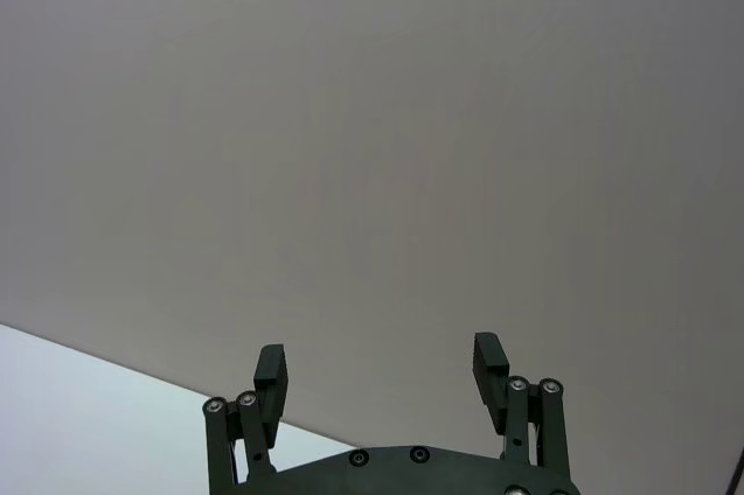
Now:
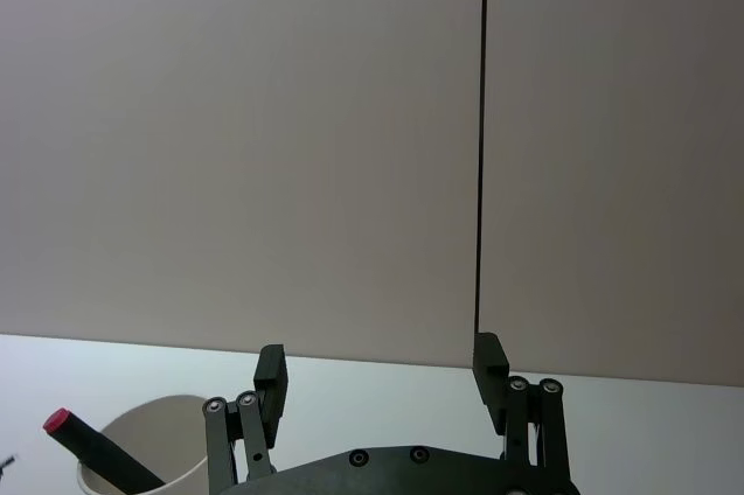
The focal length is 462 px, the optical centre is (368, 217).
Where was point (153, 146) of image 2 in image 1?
[289, 156]
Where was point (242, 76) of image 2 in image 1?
[443, 71]
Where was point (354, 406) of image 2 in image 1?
out of view
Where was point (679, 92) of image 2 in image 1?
out of view
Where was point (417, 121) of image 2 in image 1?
[742, 179]
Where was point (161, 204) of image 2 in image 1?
[283, 236]
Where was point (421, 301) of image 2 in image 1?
[659, 466]
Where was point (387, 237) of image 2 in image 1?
[625, 354]
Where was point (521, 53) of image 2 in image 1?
out of view
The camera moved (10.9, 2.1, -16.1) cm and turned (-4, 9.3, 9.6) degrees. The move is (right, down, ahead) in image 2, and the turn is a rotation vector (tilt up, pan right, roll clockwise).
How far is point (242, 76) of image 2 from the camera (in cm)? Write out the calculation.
Match in image 1: (443, 71)
Lens distortion: small
With the camera's turn undone = (443, 71) rotated by (4, -9.3, -9.6) degrees = (340, 32)
Parallax in x = 340 - 242 = 98 px
Pixels from centre = 340 - 368 = -28 px
Depth = (focal length · move right - pixels from centre · move ahead) / parallax = (462 · 10.9 - (-28) · (-16.1)) / 98 = (5035.8 - 450.8) / 98 = 4585 / 98 = 46.8 cm
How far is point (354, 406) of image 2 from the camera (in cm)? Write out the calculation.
Match in image 1: out of view, so can't triangulate
Depth by eye ≈ 48.1 cm
